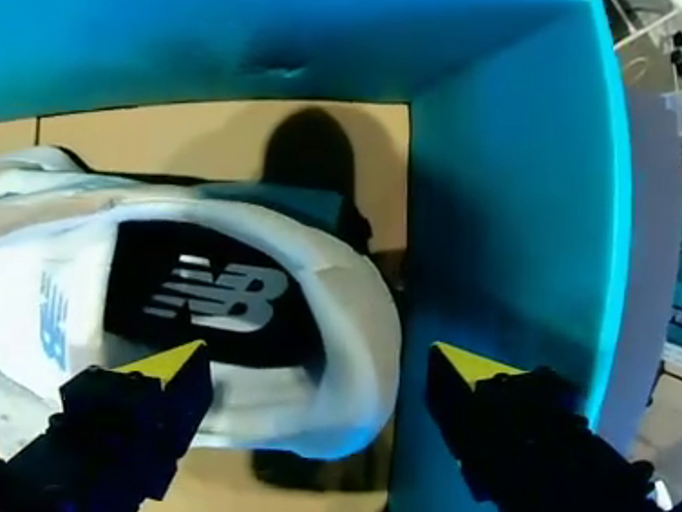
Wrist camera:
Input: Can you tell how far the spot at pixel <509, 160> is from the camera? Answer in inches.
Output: 4.4 in.
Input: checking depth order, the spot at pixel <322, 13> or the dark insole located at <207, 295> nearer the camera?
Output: The spot at pixel <322, 13>.
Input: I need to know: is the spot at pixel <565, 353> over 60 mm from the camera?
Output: Yes.
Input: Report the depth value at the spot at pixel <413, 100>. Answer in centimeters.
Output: 18.4 cm.
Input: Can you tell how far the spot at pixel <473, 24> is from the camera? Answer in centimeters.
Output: 8.9 cm.
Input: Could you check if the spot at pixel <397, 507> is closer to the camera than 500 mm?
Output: Yes.
